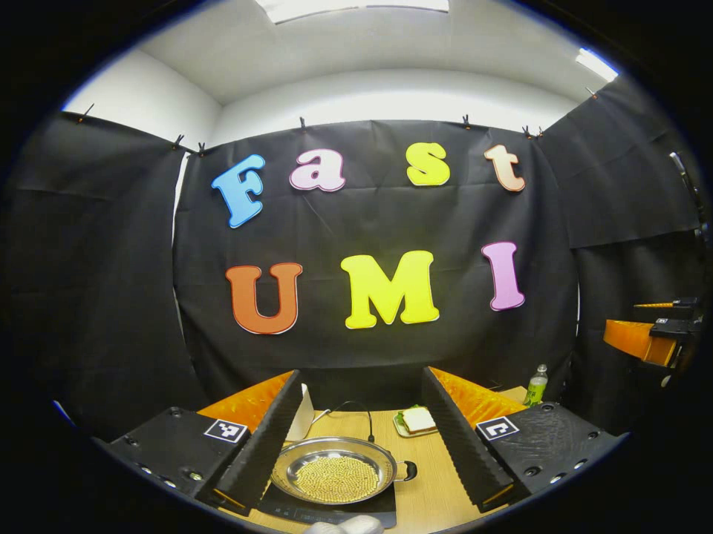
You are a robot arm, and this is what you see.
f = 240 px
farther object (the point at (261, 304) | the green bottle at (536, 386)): the point at (261, 304)
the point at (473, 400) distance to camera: 90 millimeters
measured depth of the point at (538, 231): 788 millimeters
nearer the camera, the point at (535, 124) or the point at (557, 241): the point at (557, 241)
